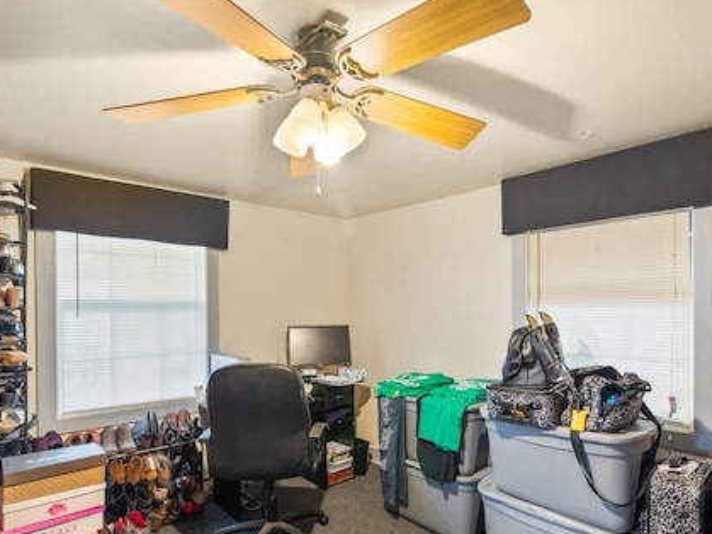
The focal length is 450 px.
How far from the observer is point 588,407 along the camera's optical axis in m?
1.94

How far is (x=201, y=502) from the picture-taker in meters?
2.94

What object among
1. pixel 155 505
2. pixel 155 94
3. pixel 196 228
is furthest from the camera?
pixel 196 228

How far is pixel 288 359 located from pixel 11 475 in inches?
81.9

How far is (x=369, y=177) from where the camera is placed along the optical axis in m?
3.14

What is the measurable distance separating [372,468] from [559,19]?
3.38 m

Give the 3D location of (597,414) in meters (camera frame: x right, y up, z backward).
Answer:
(1.08, -0.66, -1.91)

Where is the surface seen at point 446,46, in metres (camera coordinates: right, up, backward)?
(0.25, 0.58, -1.25)

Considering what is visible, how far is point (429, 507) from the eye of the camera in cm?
262

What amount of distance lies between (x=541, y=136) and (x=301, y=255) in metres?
2.39

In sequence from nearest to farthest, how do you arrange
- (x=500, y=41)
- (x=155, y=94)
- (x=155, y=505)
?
(x=500, y=41) → (x=155, y=94) → (x=155, y=505)

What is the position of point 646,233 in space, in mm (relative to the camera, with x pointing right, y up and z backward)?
(1651, 181, -2475)

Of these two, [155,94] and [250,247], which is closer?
[155,94]

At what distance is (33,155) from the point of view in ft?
9.21

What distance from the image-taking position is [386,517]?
2798 mm

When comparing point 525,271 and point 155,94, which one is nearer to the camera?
point 155,94

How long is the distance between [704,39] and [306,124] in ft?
4.50

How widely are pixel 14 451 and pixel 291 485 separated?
177cm

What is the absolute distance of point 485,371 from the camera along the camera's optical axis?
10.5ft

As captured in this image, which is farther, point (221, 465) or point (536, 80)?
point (221, 465)

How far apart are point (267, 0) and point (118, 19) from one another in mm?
489

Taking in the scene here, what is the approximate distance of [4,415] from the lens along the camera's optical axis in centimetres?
241

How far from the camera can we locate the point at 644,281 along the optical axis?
8.14 feet
